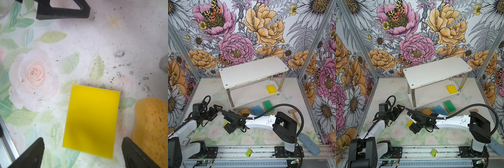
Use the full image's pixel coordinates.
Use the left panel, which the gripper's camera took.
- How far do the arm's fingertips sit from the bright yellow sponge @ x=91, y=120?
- Roughly 4 cm.
